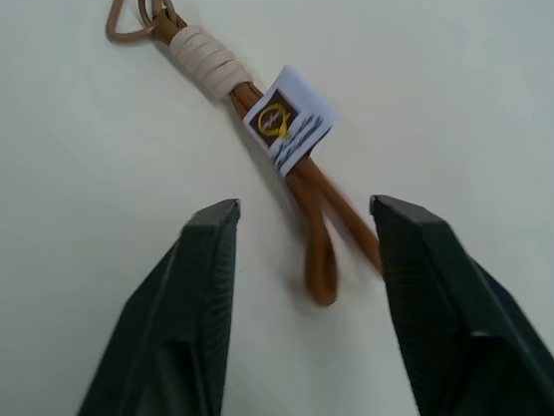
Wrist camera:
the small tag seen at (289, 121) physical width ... 3 centimetres
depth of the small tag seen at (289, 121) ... 13 centimetres
